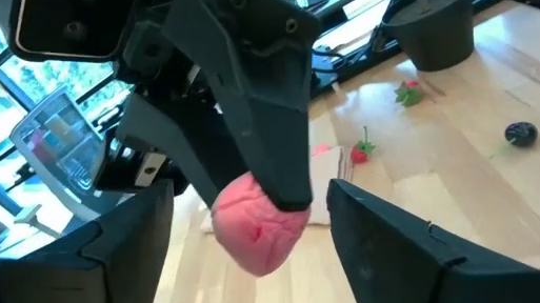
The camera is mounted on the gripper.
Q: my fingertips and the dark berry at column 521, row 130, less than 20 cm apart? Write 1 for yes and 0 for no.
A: 0
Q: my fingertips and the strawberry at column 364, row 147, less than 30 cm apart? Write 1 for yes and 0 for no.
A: 0
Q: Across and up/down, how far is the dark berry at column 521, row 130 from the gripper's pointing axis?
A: 28.9 cm to the right, then 5.5 cm down
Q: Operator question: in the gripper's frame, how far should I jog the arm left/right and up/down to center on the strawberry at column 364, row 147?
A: 18.3 cm to the right, then 11.8 cm down
